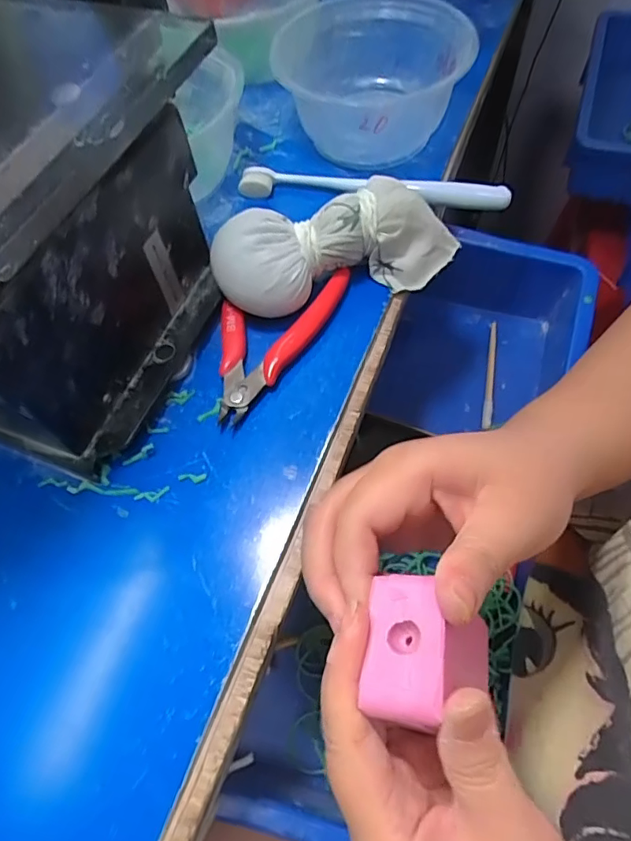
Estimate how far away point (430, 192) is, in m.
0.351
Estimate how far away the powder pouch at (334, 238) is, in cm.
31.3
